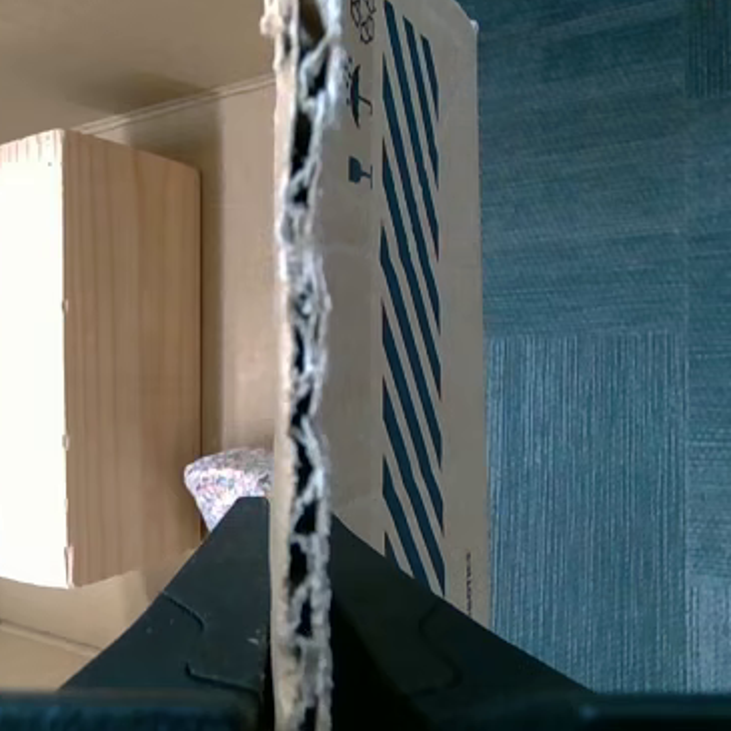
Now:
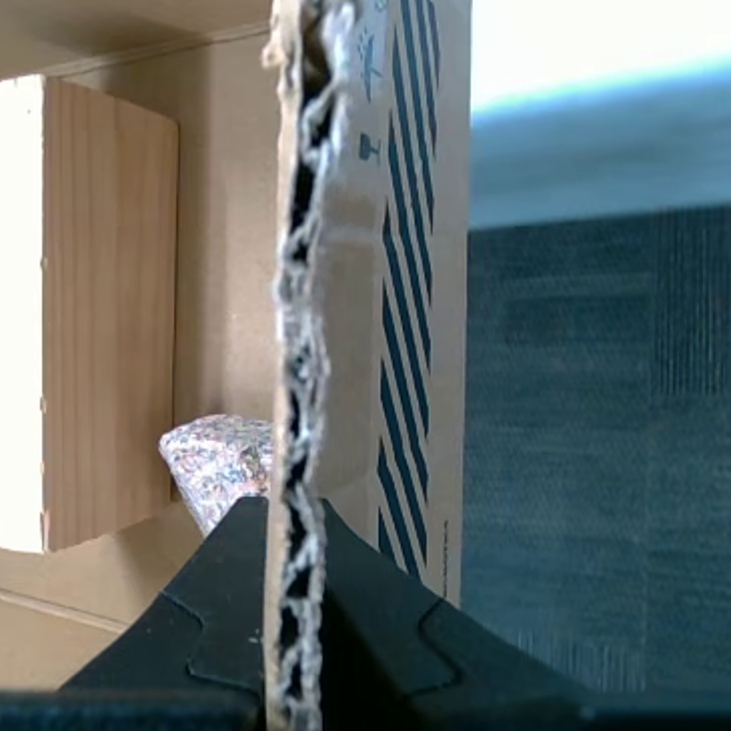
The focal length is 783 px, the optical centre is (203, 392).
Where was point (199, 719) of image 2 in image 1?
on the gripper
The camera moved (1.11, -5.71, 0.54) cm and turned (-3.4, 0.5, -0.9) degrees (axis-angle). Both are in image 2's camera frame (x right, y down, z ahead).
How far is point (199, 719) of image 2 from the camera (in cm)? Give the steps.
Match in image 1: it moves with the camera, so can't triangulate
Depth ≈ 3.5 cm
